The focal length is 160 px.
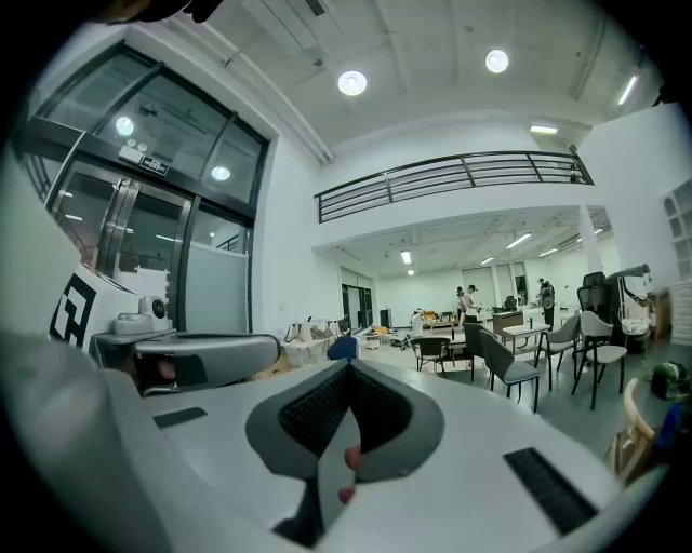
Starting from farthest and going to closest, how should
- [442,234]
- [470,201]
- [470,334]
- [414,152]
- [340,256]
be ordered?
[340,256], [442,234], [414,152], [470,201], [470,334]

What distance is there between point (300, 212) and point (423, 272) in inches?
218.60

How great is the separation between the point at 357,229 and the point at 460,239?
2888 millimetres

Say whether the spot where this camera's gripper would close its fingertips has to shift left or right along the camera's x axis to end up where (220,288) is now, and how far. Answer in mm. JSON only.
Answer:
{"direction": "left", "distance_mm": 1848}

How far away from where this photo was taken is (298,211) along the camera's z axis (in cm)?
324.9

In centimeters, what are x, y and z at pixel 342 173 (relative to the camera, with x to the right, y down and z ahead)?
(-16.1, -257.9, 374.1)

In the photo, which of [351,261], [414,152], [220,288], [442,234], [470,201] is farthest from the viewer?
[351,261]

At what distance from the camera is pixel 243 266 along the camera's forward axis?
2.40 metres

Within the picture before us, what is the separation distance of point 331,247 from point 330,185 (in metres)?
1.63

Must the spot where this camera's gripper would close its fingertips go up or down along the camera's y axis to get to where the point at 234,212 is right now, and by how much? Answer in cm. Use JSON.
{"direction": "up", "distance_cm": 105.1}

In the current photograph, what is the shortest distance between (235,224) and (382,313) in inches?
246.54

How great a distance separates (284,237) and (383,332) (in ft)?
15.91

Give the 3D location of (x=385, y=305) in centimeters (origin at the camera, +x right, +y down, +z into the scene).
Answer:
(165.1, 134.1, 716.0)

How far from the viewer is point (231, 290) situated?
7.118 feet

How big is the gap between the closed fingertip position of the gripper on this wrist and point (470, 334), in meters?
2.29

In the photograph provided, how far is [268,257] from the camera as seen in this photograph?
2441 mm

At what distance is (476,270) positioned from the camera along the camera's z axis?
583.5 centimetres

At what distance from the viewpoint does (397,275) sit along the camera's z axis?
23.187ft

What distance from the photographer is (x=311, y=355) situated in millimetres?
2449

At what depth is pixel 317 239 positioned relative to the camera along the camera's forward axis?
3.53 meters

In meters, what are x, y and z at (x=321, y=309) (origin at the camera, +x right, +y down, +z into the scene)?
(-0.603, 0.769, 3.599)

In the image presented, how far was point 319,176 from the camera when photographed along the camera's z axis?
13.529 ft

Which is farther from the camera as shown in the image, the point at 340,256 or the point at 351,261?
the point at 351,261

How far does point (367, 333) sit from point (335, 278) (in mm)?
2773

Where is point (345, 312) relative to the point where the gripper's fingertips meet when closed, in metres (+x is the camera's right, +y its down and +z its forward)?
(-0.095, 1.177, 5.171)

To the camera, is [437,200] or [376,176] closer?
[437,200]

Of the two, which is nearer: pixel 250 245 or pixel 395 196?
pixel 250 245
